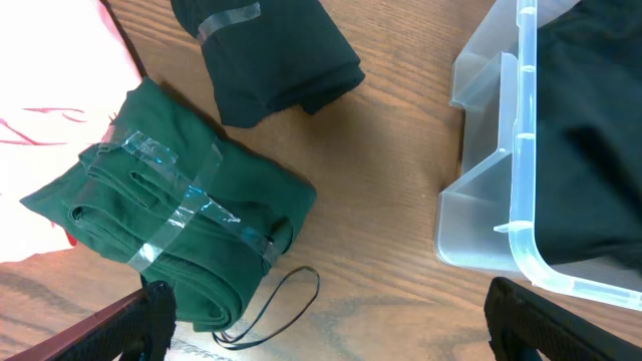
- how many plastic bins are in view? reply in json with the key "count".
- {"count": 1}
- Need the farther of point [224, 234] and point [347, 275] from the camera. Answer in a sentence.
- It's point [347, 275].
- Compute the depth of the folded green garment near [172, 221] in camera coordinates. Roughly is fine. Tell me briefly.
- Estimated at 9 inches.
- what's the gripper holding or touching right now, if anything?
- it doesn't look like the gripper is holding anything.
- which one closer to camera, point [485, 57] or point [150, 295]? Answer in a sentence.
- Pretty sure it's point [150, 295].
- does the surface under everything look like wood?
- yes, it has a brown wood grain look.
